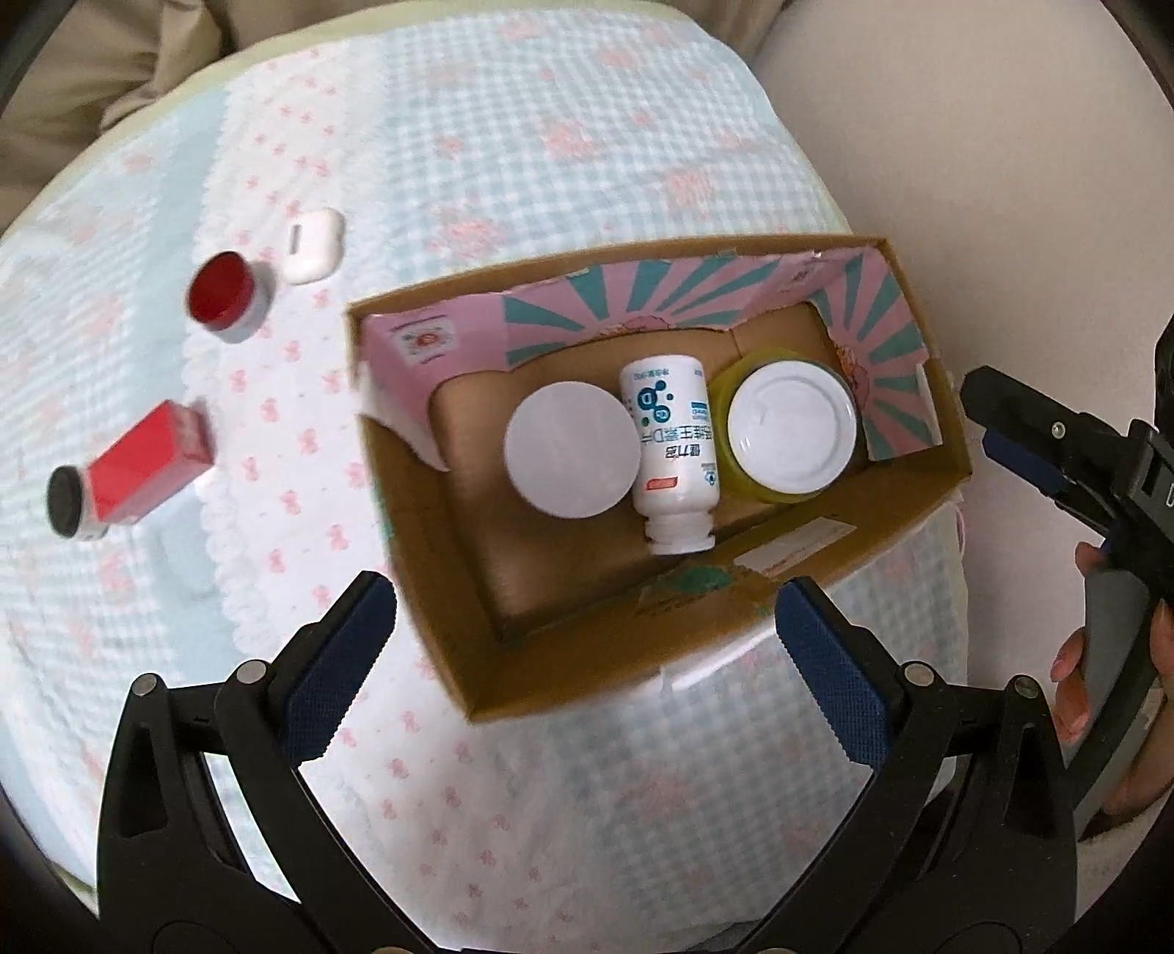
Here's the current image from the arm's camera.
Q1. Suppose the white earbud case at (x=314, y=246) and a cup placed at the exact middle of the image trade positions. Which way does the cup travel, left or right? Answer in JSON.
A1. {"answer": "left"}

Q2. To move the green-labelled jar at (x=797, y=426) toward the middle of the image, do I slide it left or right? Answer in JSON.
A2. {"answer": "left"}

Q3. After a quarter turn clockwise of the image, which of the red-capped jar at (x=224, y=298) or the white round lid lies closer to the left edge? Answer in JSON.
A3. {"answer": "the white round lid"}

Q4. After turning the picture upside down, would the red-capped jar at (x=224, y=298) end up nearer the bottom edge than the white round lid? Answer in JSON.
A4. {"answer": "yes"}

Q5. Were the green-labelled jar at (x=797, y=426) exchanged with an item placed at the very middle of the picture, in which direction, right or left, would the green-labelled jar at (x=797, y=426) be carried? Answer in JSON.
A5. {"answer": "left"}

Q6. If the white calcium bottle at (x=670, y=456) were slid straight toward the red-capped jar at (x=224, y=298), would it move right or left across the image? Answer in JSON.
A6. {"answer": "left"}

